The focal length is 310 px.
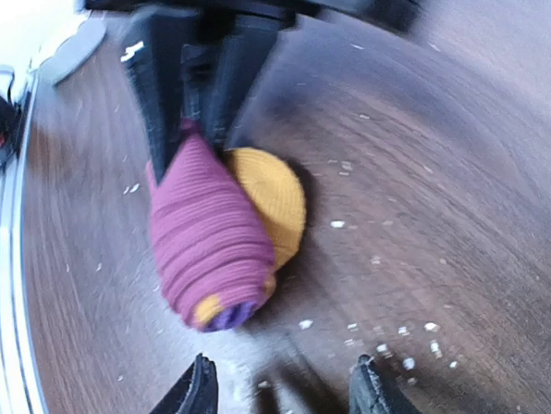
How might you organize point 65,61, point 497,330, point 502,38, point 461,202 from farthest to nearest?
1. point 65,61
2. point 502,38
3. point 461,202
4. point 497,330

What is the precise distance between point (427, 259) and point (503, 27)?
165 millimetres

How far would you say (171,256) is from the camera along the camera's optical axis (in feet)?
0.324

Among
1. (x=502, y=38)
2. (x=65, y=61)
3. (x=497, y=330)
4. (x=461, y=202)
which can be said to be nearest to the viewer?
(x=497, y=330)

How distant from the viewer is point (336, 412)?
9.2 cm

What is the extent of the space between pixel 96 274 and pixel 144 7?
0.141 m

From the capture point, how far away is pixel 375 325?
0.102 metres

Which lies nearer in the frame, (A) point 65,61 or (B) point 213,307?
(B) point 213,307

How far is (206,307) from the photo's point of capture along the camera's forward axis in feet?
0.299

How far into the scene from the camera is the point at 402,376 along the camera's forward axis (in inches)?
3.55

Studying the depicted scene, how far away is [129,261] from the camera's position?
152 mm

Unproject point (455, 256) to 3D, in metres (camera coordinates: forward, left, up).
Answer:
(0.102, -0.066, -0.018)

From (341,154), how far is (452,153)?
0.050 m

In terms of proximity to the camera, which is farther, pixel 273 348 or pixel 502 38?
pixel 502 38

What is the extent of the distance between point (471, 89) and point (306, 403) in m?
0.159

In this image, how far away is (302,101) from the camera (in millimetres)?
161

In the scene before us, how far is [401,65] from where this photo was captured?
15.1 centimetres

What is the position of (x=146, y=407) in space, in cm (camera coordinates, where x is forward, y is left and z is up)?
(11.3, 5.8, -9.0)

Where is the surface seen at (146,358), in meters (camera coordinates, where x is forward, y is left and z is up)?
(0.124, 0.059, -0.070)

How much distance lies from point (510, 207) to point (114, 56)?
1.275 ft

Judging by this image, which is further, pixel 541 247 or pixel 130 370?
pixel 130 370

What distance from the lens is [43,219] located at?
20.5 cm

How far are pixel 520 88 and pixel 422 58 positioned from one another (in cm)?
5.7
